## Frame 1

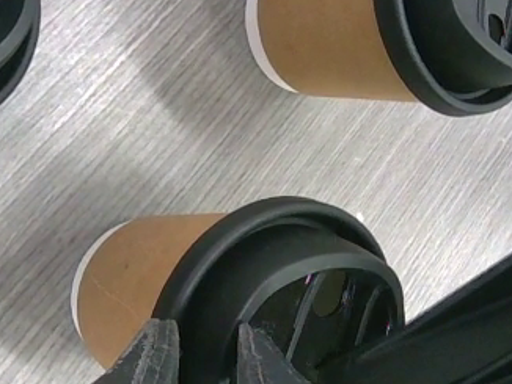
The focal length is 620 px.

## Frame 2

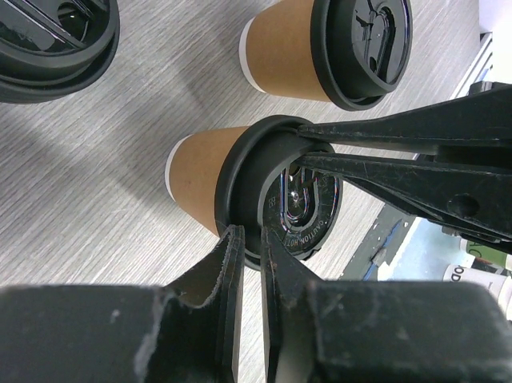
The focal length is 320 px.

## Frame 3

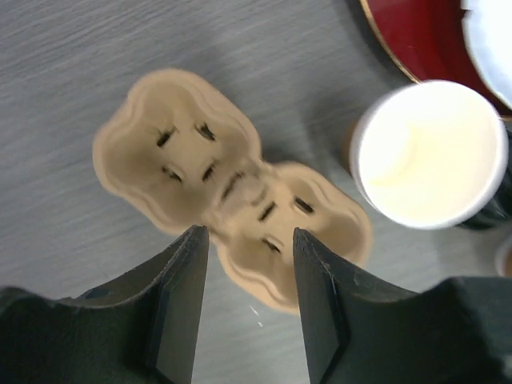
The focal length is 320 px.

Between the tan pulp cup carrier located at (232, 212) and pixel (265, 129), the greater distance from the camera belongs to pixel (265, 129).
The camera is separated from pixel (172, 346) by 0.085 m.
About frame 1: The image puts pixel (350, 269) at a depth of 0.166 m.
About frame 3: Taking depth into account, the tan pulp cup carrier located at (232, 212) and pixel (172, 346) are 0.152 m apart.
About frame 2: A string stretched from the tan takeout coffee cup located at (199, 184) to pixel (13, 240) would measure 0.109 m.
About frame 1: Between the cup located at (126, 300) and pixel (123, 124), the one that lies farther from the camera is pixel (123, 124).
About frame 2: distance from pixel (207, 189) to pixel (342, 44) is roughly 0.108 m
